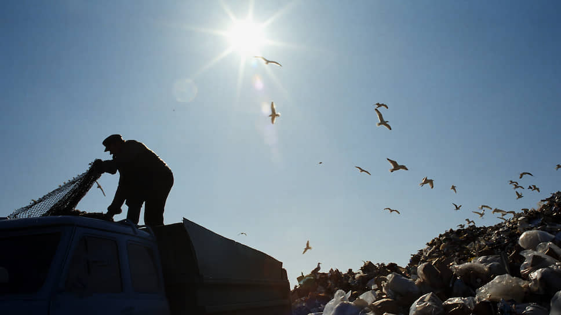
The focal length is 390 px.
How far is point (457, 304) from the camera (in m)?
4.328
